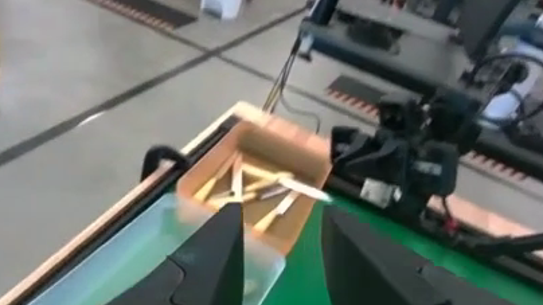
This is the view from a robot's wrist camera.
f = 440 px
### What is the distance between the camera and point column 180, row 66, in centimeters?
311.4 centimeters

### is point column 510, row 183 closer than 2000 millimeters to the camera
no

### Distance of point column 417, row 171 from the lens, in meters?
0.597 meters

